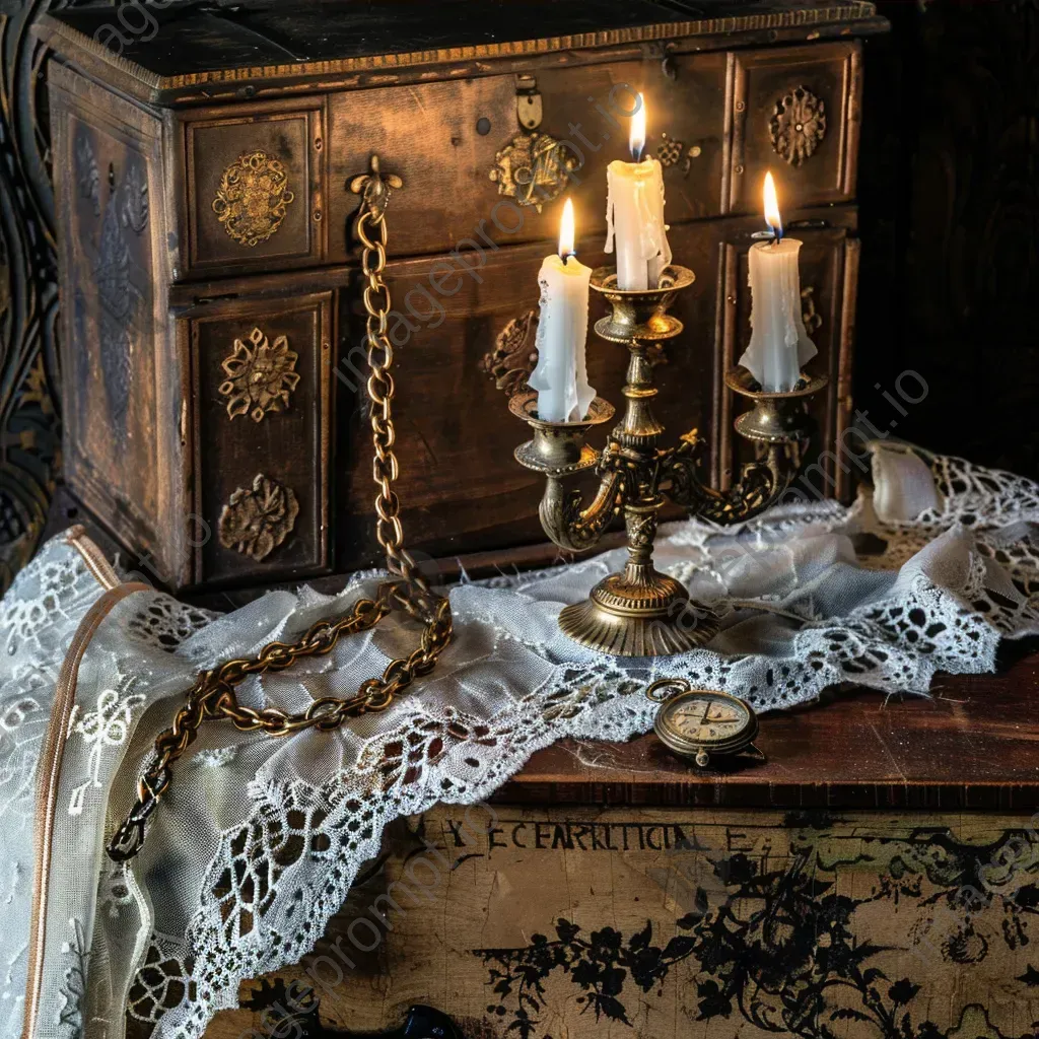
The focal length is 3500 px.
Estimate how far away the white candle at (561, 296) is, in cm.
158.0
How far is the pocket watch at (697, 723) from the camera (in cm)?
159.3
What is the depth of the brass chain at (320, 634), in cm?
166.4
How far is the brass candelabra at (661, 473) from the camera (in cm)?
164.9
